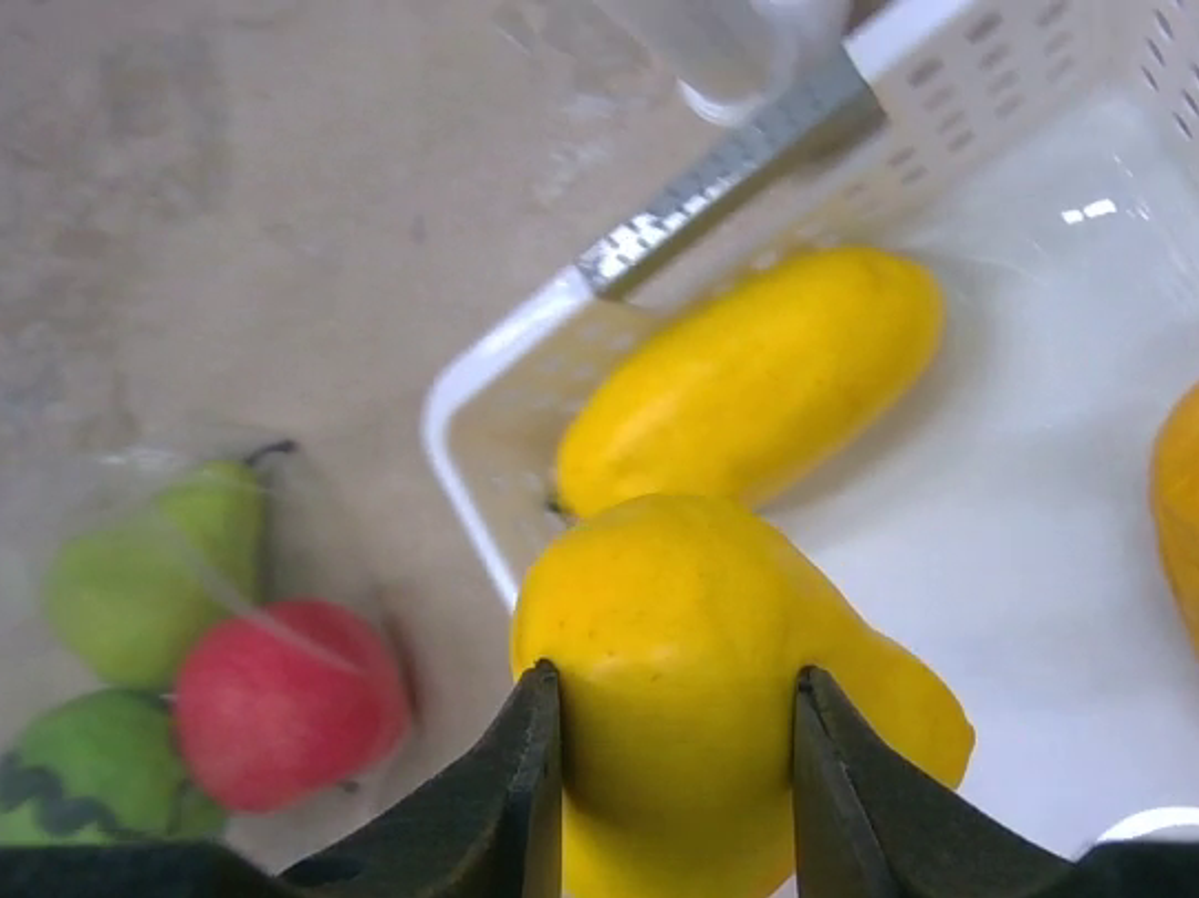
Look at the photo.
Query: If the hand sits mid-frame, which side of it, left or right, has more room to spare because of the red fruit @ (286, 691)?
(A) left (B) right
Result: (B) right
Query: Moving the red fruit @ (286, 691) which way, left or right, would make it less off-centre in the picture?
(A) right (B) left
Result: (A) right
